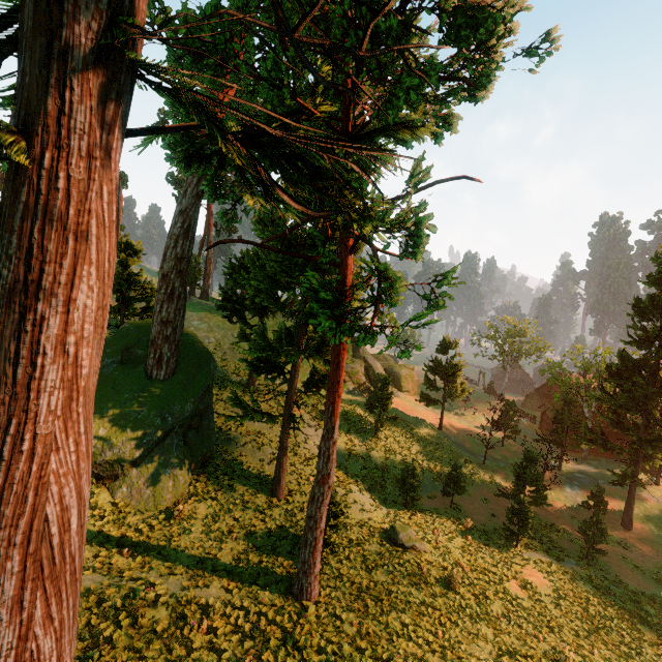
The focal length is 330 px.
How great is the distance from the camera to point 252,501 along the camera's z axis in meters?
17.5

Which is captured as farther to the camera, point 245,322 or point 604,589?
point 245,322

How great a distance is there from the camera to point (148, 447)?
15.4 m

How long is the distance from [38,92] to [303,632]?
1418 centimetres

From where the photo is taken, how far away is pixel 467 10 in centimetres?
714

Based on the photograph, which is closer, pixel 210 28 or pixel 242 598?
pixel 210 28

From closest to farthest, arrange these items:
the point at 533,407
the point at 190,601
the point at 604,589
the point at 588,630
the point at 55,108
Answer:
the point at 55,108 < the point at 190,601 < the point at 588,630 < the point at 604,589 < the point at 533,407

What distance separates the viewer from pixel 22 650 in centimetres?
437

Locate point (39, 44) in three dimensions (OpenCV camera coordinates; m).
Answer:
(-3.52, -3.46, 4.00)

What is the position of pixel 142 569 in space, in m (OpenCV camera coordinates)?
(-6.61, 8.35, 11.59)

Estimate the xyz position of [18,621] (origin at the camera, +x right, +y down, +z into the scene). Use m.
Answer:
(-4.07, 3.78, 4.31)

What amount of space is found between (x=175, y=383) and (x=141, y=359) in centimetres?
265

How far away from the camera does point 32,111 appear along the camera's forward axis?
4.07 m

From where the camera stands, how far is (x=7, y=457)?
4.17m

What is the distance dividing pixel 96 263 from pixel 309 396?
15.2 meters

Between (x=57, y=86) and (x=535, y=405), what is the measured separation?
70.7 m

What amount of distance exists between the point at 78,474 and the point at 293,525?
47.1 ft

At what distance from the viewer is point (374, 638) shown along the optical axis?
11.4 metres

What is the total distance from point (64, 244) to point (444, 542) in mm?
23517

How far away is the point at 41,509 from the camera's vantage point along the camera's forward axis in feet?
14.4

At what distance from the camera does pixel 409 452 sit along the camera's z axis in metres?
32.6

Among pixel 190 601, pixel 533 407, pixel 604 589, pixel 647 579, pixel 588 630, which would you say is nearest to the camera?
pixel 190 601

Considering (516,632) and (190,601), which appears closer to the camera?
(190,601)
